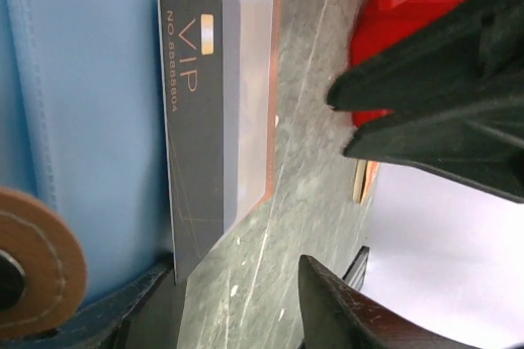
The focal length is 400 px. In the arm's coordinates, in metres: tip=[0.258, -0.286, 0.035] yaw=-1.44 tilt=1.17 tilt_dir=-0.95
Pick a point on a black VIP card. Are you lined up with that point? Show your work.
Black VIP card: at (189, 14)
Going straight down, the gripper lands at: (186, 246)
Gap right in the picture ≈ -0.007 m
Gap up in the picture ≈ 0.084 m
Picture right, in the arm's axes = (cos(yaw), sin(yaw)) = (cos(-1.44), sin(-1.44)) = (0.130, -0.991)
Picture up, in the arm's axes = (-sin(yaw), cos(yaw)) = (0.991, 0.130)
Move = gap right * picture right + gap up * picture up = -0.007 * (0.130, -0.991) + 0.084 * (0.991, 0.130) = (0.082, 0.018) m
Target = tip + move = (0.258, -0.286) + (0.082, 0.018) = (0.340, -0.268) m
Length of the move = sqrt(0.082^2 + 0.018^2) = 0.084 m
Lined up (within 0.02 m)? 0.084 >= 0.02, so no
